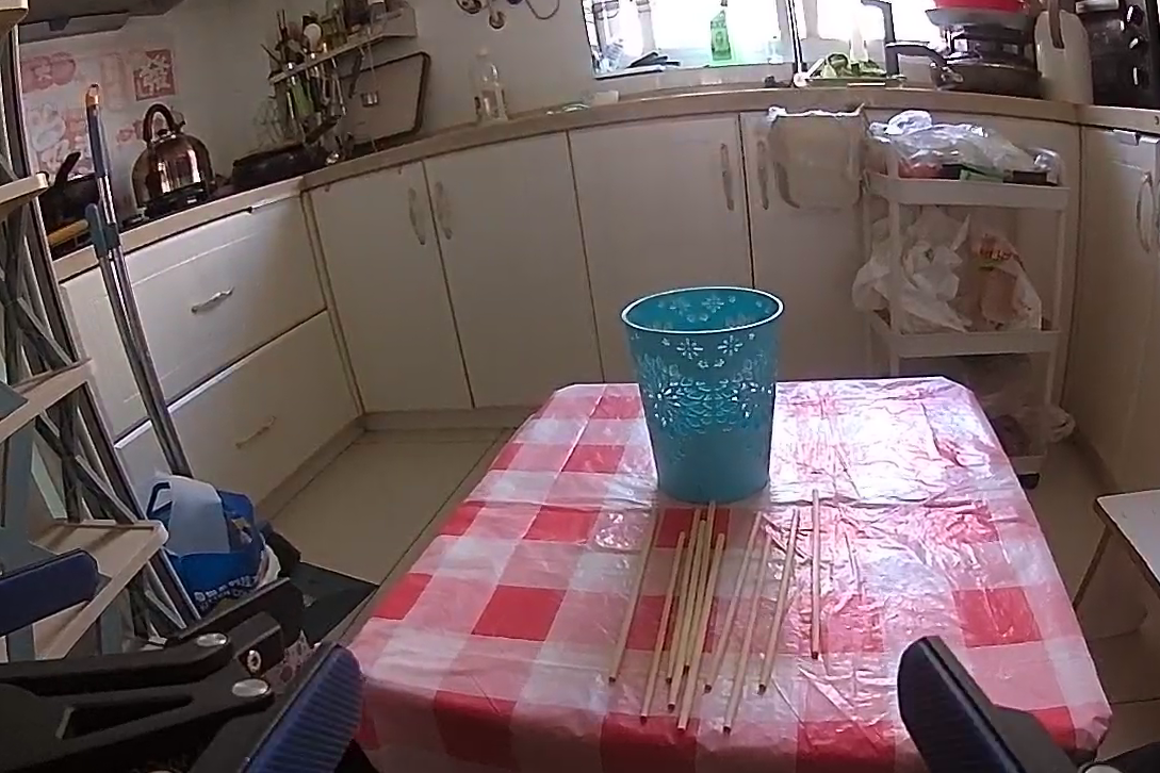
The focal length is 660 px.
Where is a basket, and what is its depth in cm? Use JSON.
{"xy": [704, 346], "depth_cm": 47.6}
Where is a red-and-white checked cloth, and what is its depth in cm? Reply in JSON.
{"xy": [496, 717], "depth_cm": 37.1}
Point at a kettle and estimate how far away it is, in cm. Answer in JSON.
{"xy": [172, 163], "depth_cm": 126.7}
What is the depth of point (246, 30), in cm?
158.7
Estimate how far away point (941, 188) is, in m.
0.933
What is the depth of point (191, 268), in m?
1.151
